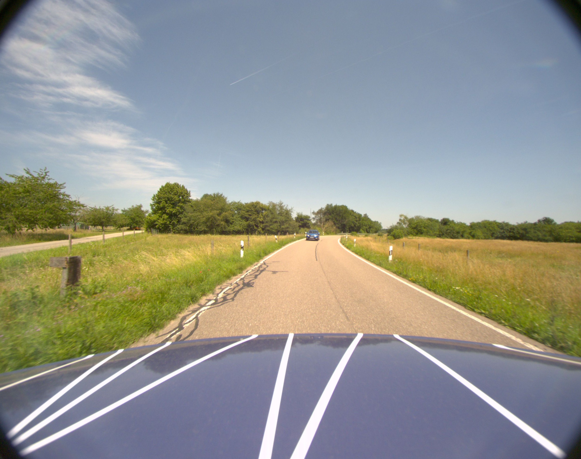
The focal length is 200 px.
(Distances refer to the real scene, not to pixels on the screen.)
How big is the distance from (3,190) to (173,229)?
2854 cm

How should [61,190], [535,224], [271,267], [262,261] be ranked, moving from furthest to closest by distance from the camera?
[535,224] → [61,190] → [262,261] → [271,267]

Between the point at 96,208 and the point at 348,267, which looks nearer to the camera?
the point at 348,267

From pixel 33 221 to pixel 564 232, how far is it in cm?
13030

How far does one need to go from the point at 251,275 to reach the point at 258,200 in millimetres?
52949

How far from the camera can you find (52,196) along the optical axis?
23157mm

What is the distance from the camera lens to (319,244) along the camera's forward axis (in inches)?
867

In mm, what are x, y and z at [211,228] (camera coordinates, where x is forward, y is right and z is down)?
(50601, -19919, -830)

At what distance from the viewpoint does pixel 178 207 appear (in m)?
46.3

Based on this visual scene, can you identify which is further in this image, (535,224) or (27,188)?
(535,224)

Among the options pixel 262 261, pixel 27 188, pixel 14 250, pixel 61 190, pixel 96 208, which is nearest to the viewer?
pixel 262 261

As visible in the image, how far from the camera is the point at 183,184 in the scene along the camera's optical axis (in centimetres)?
5079

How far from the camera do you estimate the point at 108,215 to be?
1732 inches

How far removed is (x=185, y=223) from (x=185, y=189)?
8.81 meters

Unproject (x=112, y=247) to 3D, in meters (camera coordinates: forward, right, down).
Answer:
(19.39, -17.05, 1.50)

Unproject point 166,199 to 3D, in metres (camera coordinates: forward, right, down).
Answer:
(46.30, -28.44, -7.28)

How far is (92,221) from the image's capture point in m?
43.3

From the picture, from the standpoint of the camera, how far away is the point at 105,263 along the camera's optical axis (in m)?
11.6

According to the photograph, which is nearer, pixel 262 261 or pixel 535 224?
pixel 262 261

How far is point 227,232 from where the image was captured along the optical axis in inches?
2060

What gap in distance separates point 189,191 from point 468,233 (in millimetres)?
96944

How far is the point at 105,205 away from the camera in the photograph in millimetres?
43543

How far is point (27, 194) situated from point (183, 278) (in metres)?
29.1
